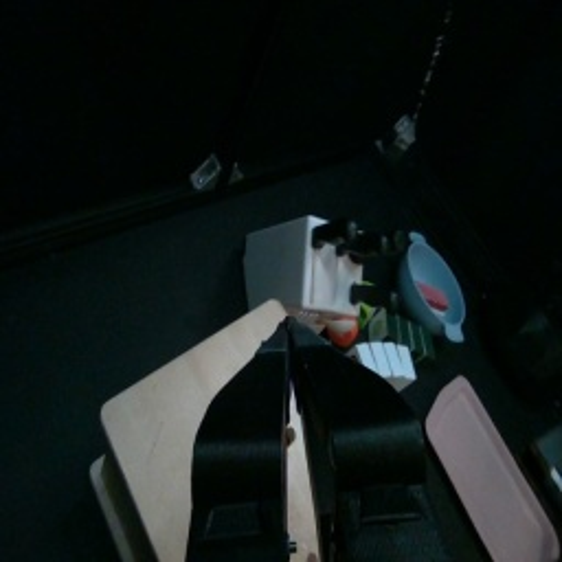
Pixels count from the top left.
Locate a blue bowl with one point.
(431,290)
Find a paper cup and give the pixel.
Not in view.
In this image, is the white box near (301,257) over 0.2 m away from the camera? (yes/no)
Yes.
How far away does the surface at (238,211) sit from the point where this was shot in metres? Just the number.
0.441
